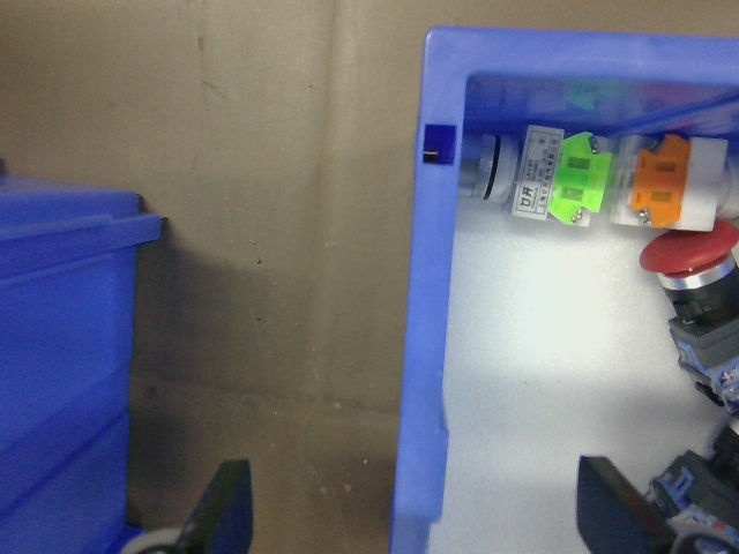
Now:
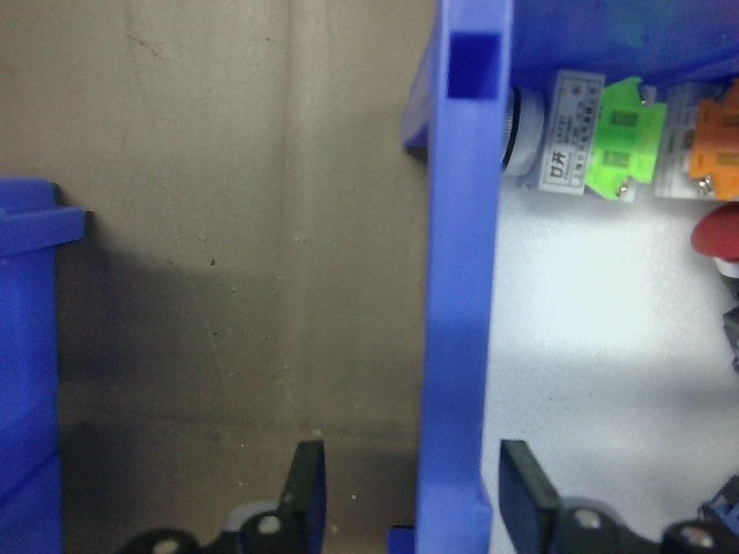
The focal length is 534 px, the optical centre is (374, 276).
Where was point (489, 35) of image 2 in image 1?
[448, 125]
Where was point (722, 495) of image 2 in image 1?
[668, 471]
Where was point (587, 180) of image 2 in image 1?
[549, 209]
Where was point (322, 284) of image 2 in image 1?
[345, 283]
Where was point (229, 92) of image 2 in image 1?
[278, 129]
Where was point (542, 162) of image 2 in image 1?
[515, 194]
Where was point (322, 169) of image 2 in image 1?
[349, 190]
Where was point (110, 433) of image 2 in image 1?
[170, 396]
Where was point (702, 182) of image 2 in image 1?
[642, 214]
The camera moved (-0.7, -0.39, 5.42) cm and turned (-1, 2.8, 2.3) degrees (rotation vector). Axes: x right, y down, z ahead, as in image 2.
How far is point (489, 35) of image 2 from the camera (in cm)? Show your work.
Same point in image 1: (448, 125)
Lens distortion: small
Without the rotation = (448, 125) rotated by (1, -2.8, -2.3) degrees = (416, 113)
Parallax in y = 113 − 35 = 78 px
Pixels from centre = 113 − 276 = -163 px
Depth = (focal length × move down − pixels from centre × move ahead) / parallax = (534 × (-0.39) − (-163) × 5.42) / 78 = (-208.26 − (-883.46)) / 78 = 675.2 / 78 = 8.7 cm
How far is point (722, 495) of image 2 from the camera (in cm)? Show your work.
Same point in image 1: (668, 471)
Lens distortion: small
Without the rotation = (668, 471) rotated by (1, -2.8, -2.3) degrees = (640, 445)
Parallax in x = 640 − 722 = -82 px
Pixels from centre = 640 − 374 = 266 px
Depth = (focal length × move right − pixels from centre × move ahead) / parallax = (534 × (-0.7) − 266 × 5.42) / (-82) = (-373.8 − 1441.72) / (-82) = -1815.52 / (-82) = 22.1 cm
